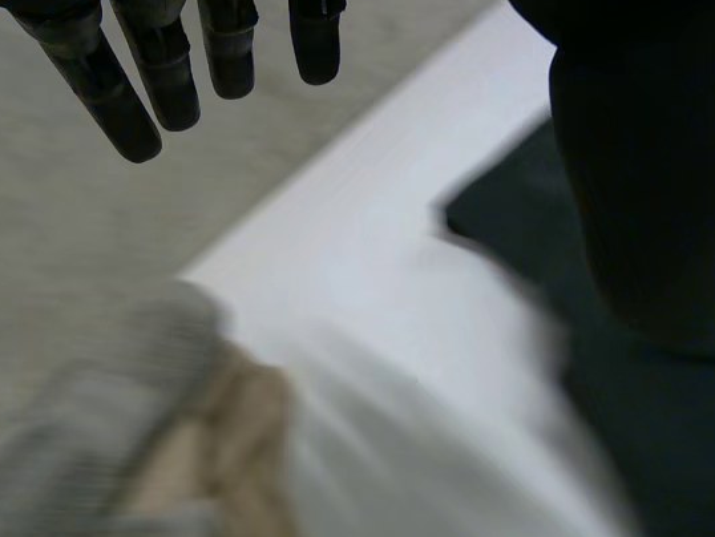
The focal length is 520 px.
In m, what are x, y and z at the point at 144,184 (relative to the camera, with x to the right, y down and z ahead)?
(-0.239, -0.095, 0.574)

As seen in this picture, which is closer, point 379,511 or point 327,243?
point 379,511

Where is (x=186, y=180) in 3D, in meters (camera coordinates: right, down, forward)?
(-0.199, -0.103, 0.599)

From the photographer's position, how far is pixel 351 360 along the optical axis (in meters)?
0.336

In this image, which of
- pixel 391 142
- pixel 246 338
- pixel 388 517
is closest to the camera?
pixel 388 517

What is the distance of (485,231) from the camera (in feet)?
1.093

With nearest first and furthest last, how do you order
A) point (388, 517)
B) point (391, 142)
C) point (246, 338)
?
1. point (388, 517)
2. point (246, 338)
3. point (391, 142)

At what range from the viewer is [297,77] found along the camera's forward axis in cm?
64.2

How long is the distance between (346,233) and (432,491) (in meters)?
0.261

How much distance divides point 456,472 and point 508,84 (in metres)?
0.426

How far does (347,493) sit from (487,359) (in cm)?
10.4

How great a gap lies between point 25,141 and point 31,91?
0.162ft

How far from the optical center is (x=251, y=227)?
2.006 ft

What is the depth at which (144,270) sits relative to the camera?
59.6 cm

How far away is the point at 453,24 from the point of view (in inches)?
29.31

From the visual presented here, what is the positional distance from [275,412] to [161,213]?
0.363 meters

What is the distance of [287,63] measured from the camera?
2.067 feet

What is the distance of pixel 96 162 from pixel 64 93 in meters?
0.073

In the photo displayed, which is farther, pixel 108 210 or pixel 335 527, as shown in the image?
pixel 108 210

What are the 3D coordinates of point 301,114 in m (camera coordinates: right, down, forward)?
(-0.071, -0.192, 0.655)

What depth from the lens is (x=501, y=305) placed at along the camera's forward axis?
1.031 feet

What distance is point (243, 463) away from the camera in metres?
0.290

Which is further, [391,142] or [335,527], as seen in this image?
[391,142]
